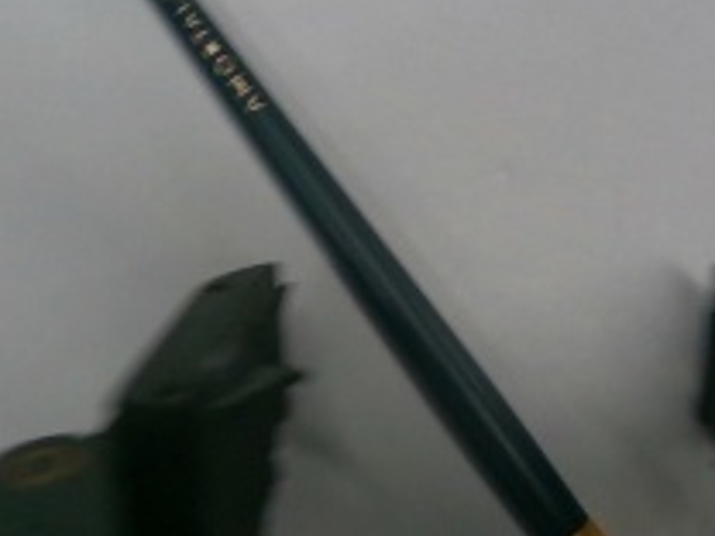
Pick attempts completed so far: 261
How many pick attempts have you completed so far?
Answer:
I have completed 261 pick attempts so far.
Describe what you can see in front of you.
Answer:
A long, dark green stick that looks like a pencil, with gold lettering near one end, lies diagonally across a plain pale grey surface. A dark gripper finger reaches in from the lower left, and part of another dark shape shows at the right edge.
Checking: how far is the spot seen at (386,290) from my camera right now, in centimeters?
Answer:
10.7
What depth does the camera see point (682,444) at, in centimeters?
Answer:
10.2
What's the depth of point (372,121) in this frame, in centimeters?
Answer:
11.3
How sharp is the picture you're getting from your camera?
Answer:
The picture is blurry, with soft edges throughout.
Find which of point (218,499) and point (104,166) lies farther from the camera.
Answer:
point (104,166)
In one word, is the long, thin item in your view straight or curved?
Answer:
Straight
